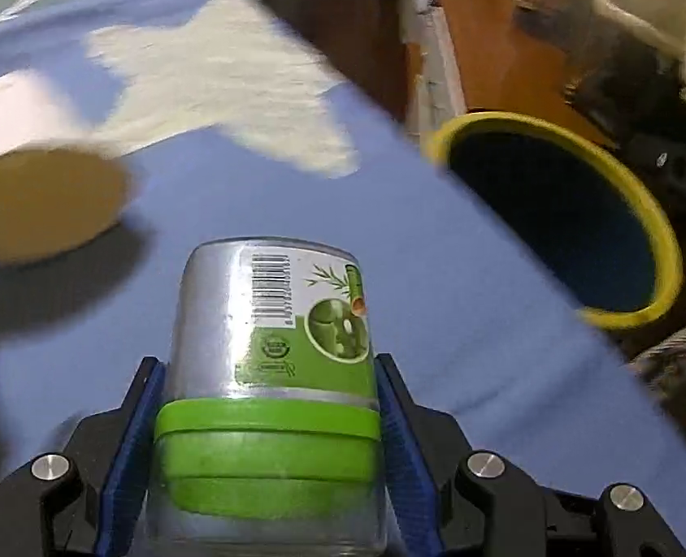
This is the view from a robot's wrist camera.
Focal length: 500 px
How far does the camera sit from point (645, 298) in m?
0.352 m
How far does the camera sit from point (269, 337) in m?
0.100 m
How far does the camera sit from point (249, 317) in m?
0.102 m
How far does the camera sit from point (377, 196) in m?
0.257 m
How far does the camera sit from point (49, 458) in m?
0.070 m
How far does the camera sit from point (595, 350) in m?
0.219 m
What depth would a depth sensor at the camera report for point (587, 46) in m?
0.690 m
Distance from point (377, 196) to point (587, 46) in m?
0.672 m
